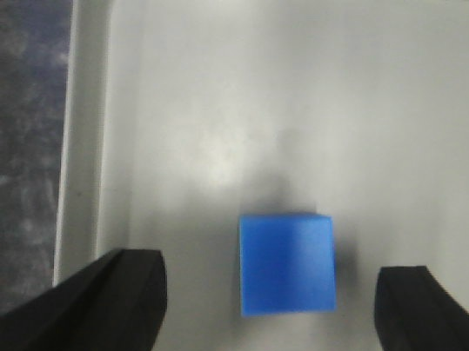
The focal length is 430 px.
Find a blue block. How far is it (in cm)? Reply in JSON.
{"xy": [287, 249], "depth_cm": 15.5}
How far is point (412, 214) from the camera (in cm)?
19.9
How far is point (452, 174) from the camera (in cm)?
20.1
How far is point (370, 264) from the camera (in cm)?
19.6
